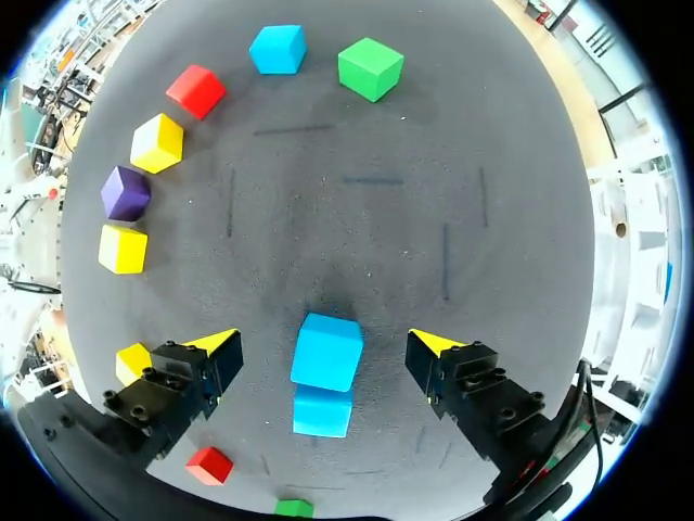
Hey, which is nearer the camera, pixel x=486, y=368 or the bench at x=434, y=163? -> Pixel x=486, y=368, by the look of it.
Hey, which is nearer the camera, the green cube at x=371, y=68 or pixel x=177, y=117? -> The green cube at x=371, y=68, by the look of it.
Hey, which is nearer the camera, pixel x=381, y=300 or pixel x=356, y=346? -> Pixel x=356, y=346, by the look of it.
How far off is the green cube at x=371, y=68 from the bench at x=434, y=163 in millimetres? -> Roughly 69 millimeters in a straight line.
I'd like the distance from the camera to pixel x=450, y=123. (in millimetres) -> I'd say 123 millimeters.
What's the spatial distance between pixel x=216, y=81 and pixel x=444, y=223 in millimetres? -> They're about 182 millimeters apart.
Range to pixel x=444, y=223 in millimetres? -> Roughly 124 millimeters from the viewpoint.
